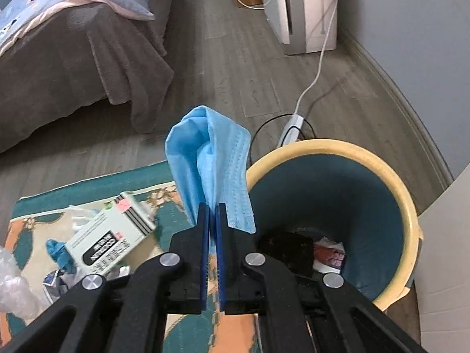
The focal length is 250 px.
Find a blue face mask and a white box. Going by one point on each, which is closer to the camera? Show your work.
Blue face mask: pixel (210, 163), depth ≈ 12.5 cm
White box: pixel (113, 237), depth ≈ 31.3 cm
Compare the depths: 12.5 < 31.3
Closer: blue face mask
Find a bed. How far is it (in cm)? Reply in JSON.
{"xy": [54, 59], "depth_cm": 64.4}
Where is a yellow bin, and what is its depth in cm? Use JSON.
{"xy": [407, 211], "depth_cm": 23.7}
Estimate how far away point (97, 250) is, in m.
0.30
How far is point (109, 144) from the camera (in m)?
0.85
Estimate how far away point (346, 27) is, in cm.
81.3
